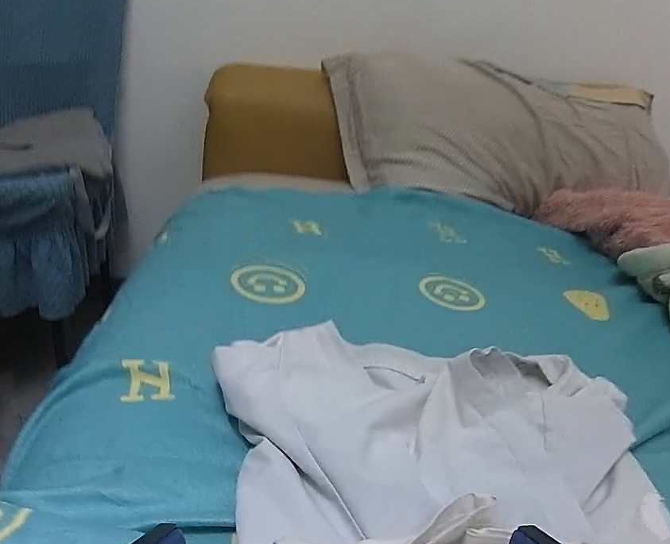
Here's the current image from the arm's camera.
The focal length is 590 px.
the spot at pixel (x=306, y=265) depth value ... 654 mm
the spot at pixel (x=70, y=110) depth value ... 1107 mm
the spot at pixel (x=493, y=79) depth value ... 1033 mm
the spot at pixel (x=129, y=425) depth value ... 381 mm
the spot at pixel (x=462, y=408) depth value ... 382 mm
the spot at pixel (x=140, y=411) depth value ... 395 mm
